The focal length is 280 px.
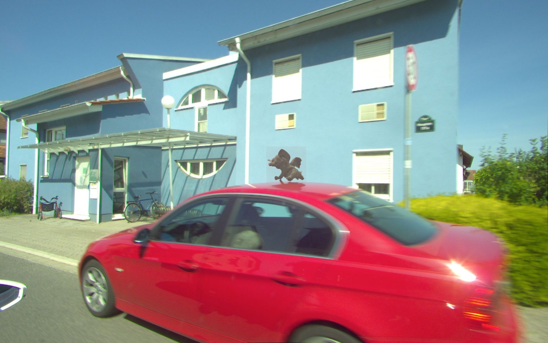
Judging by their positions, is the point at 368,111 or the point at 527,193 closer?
the point at 368,111

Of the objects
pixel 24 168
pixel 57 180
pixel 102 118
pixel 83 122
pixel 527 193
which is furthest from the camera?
pixel 24 168

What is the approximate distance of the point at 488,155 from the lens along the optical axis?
8.56 m

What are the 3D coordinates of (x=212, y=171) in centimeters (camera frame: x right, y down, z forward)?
(-243, -18, 1095)

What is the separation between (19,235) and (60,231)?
2.82 feet

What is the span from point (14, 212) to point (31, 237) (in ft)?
21.6

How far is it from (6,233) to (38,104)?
11589 mm

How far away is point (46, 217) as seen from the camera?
35.2 feet

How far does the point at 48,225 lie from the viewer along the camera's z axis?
895 centimetres

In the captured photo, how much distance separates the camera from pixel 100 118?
32.1 feet

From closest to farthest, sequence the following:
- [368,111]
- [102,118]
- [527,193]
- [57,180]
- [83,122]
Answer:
[368,111] → [527,193] → [102,118] → [83,122] → [57,180]

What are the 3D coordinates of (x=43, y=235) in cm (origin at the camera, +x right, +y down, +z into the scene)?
(-603, 148, 733)

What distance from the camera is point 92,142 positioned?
9.41 meters

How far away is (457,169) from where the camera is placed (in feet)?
20.1

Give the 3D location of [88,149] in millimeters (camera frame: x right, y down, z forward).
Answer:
(-6620, -943, 9958)

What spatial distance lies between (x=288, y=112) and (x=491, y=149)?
21.0 ft

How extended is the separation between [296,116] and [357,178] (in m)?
2.45

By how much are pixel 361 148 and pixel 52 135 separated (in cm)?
1276

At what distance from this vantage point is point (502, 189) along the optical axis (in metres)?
8.35

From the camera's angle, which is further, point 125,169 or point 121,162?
point 121,162

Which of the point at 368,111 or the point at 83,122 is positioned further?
the point at 83,122

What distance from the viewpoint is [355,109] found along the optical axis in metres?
7.30

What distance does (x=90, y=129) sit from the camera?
33.1ft
